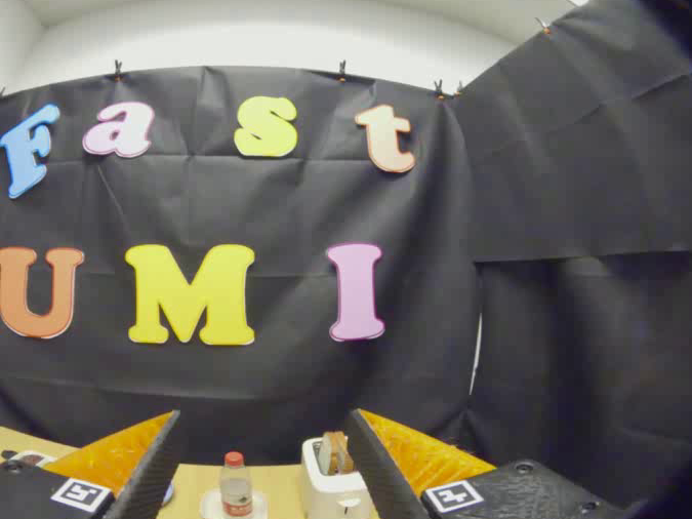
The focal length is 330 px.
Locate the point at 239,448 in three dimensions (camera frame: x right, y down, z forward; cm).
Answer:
(-27.4, 62.7, 76.5)

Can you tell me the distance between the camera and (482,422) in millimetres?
837

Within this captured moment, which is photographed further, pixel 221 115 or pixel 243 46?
pixel 243 46

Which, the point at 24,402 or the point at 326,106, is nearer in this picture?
the point at 24,402

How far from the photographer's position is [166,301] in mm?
784

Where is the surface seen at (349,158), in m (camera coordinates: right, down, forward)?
(0.022, -0.368, 1.016)

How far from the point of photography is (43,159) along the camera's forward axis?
0.706 metres

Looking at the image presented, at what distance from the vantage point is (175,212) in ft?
2.727

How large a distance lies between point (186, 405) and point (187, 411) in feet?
0.073

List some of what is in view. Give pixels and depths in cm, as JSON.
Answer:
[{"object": "small coaster", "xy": [256, 514], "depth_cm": 46.3}]

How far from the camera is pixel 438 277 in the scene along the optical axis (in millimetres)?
980

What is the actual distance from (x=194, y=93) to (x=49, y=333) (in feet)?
3.361

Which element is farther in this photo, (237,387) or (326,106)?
(326,106)

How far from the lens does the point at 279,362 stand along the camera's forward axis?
845 millimetres

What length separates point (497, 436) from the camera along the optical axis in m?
0.753

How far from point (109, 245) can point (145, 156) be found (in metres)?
0.339

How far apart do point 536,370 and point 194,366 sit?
3.017ft

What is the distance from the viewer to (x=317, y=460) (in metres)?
0.554
